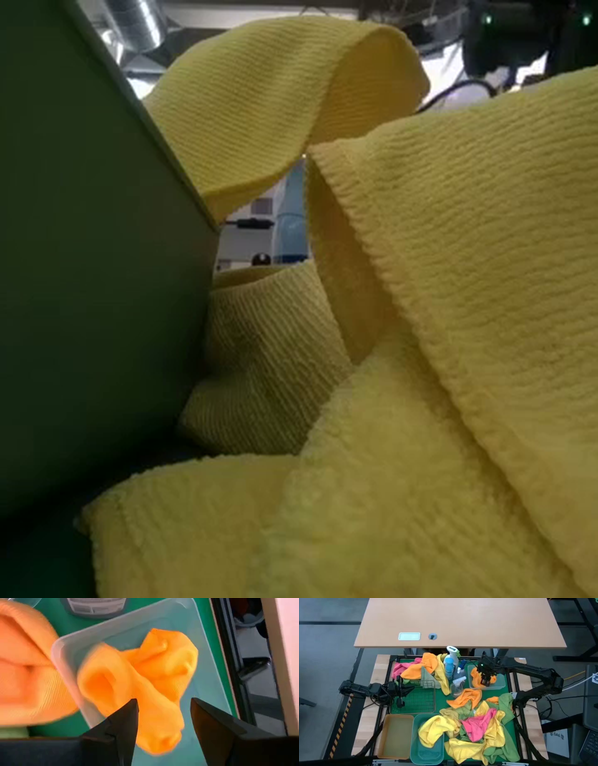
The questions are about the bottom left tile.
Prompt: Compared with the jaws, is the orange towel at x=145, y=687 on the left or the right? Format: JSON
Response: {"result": "left"}

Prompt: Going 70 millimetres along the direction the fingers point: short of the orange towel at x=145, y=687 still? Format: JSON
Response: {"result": false}

